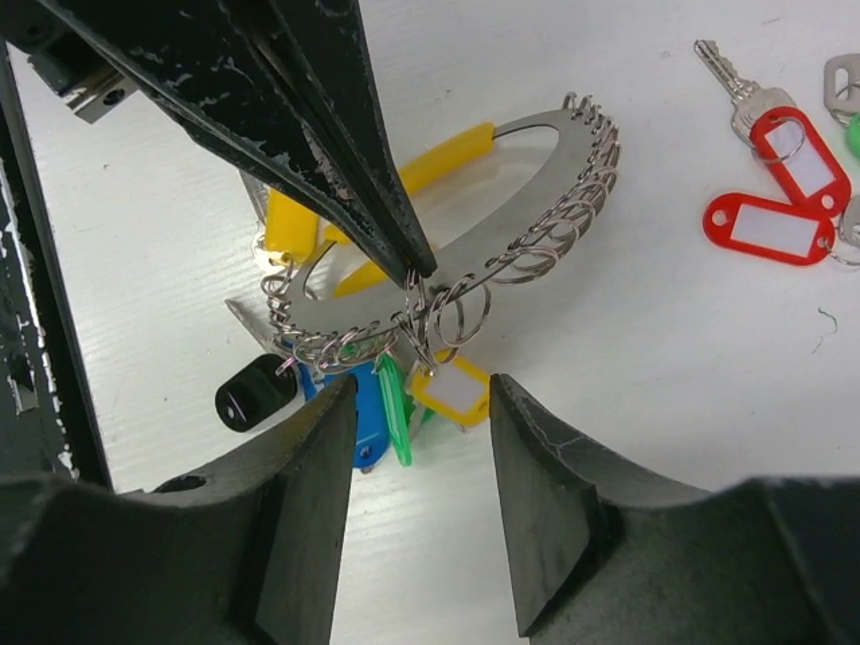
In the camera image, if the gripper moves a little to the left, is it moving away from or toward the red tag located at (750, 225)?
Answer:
away from
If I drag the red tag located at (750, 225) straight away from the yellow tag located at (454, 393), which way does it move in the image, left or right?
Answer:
right
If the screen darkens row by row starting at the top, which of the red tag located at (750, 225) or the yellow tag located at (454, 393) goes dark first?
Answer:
the red tag
